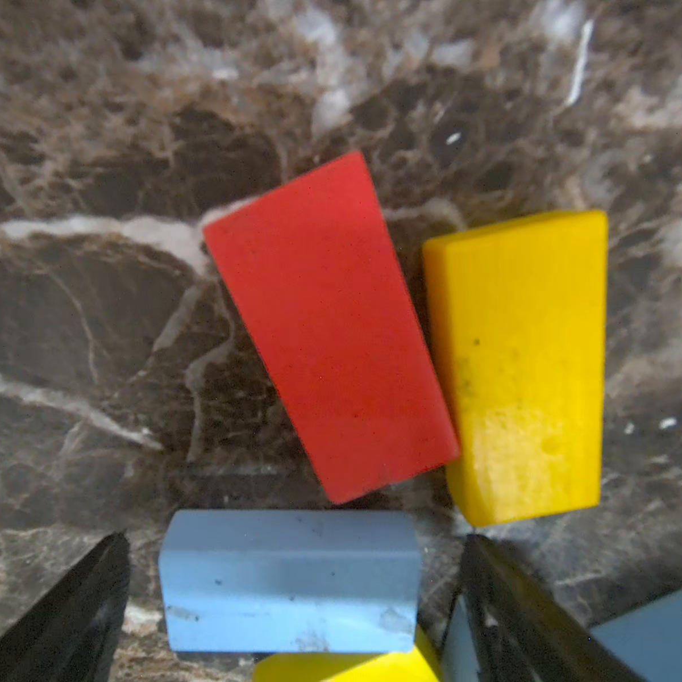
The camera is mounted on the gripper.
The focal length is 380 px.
gripper line-up move for the yellow bar seen at (520, 366) (millimetres; use signs: + is right and up):
+43, +51
distance from fingertips to the red bar seen at (328, 325) (millimetres):
59
side shift to align with the blue bar seen at (287, 581) (millimetres; use signs: + is right):
-2
depth at the blue bar seen at (287, 581) (millimetres):
88
